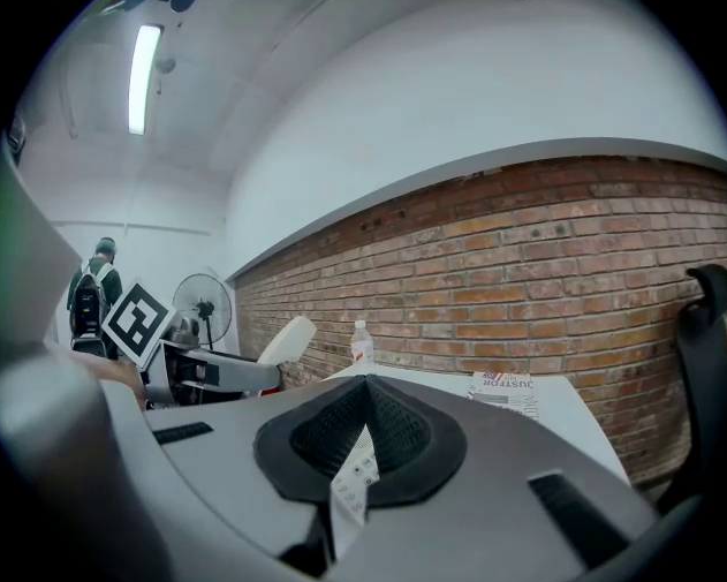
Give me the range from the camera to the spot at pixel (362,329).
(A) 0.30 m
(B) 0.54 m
(B)
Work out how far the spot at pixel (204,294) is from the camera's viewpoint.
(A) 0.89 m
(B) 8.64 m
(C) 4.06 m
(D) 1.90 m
(D)
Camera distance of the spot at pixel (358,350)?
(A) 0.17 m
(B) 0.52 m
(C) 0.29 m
(B)
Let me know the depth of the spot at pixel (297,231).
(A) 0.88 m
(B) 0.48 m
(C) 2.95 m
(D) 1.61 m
(A)
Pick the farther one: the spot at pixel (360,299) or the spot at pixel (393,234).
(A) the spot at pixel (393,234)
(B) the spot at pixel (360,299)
(B)
